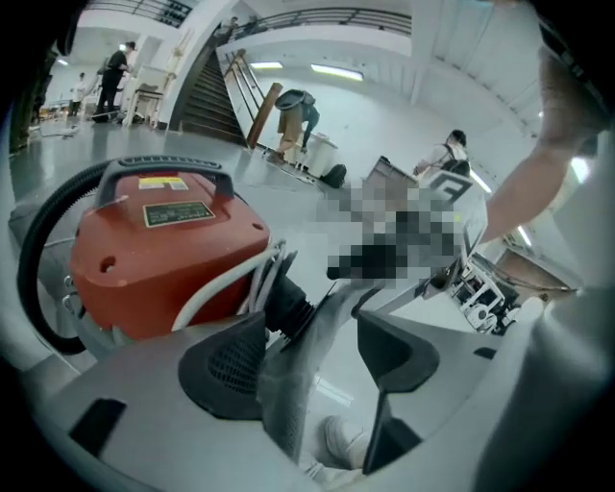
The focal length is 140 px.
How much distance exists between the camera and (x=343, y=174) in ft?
8.877

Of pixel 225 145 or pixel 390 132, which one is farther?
pixel 390 132

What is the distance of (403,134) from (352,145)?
41.88 inches

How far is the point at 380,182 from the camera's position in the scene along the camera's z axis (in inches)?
100.06

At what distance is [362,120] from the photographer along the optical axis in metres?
2.348

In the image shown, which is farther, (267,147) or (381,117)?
(267,147)

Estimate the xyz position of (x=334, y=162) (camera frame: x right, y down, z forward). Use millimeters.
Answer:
(533, -1738, 2826)

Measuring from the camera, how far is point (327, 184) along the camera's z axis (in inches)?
107.11

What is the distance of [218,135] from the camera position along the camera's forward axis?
5.535 ft

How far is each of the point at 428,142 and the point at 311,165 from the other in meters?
2.400

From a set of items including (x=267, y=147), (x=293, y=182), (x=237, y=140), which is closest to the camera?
(x=293, y=182)

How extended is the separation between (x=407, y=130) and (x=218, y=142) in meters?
3.274

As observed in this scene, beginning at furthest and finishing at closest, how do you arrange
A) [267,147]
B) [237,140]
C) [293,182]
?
[267,147], [237,140], [293,182]

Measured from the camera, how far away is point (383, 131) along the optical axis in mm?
2264

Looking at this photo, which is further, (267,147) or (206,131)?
(267,147)

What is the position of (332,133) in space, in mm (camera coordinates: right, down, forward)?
(477, -2400, 2654)

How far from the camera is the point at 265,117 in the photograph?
192.3 centimetres

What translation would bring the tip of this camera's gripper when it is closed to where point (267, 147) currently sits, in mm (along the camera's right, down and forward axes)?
(-1143, -2664, 3286)

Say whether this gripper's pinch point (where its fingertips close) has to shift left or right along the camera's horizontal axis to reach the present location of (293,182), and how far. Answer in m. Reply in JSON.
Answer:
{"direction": "left", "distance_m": 0.155}

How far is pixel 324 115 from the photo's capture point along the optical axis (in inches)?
102.00

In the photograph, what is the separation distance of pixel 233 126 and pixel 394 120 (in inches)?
120.12

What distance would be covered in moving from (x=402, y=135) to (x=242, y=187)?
3229 millimetres

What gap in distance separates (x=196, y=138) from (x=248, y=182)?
4.328 feet

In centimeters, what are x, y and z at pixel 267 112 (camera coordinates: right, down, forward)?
(-70.2, -219.2, 186.8)

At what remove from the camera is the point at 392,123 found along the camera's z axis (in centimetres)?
214.4

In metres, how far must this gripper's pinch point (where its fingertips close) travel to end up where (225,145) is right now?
2.069
